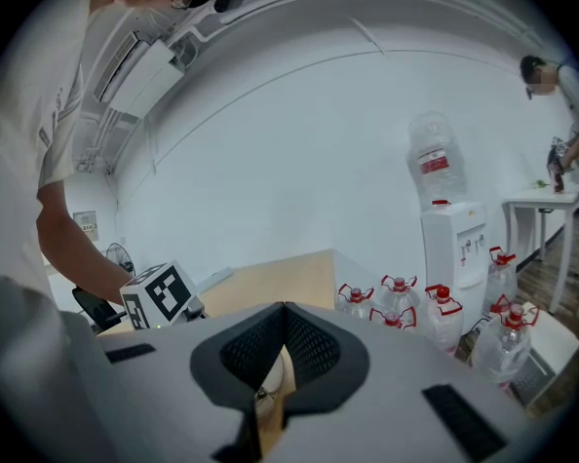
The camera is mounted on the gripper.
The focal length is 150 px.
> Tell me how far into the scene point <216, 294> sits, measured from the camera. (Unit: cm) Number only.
65
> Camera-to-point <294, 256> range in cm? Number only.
99
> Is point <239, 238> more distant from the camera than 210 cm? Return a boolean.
False
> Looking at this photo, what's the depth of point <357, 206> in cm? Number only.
86
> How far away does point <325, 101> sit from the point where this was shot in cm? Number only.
82
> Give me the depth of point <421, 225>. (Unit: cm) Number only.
75
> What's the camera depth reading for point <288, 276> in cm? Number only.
68
